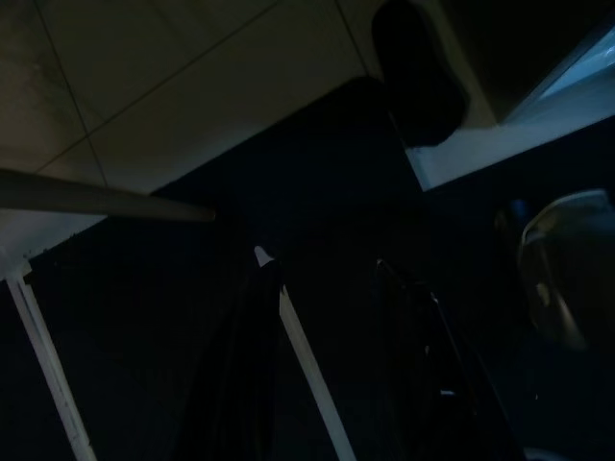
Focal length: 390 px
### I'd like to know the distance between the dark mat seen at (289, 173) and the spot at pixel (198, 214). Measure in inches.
The distance is about 7.3 inches.

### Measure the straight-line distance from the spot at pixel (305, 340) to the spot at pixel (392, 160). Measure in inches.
Looks like 13.6 inches.

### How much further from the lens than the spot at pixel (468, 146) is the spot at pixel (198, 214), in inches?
The gap is 5.5 inches.

